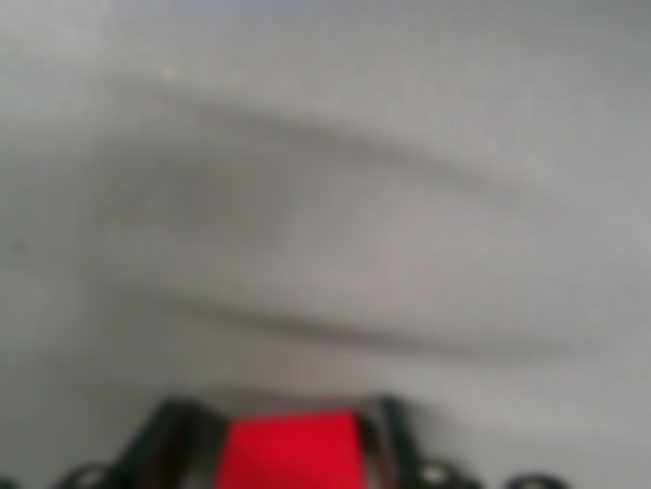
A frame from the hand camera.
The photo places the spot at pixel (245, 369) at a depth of 149 millimeters.
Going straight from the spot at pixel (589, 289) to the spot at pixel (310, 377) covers 81 millimeters.
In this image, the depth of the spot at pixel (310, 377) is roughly 151 millimeters.
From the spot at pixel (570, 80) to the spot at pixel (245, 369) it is 115 millimeters.
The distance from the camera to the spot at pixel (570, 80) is 140 millimeters.
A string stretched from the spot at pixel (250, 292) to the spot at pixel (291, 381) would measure 28 millimeters.
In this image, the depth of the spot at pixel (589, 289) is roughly 151 millimeters.
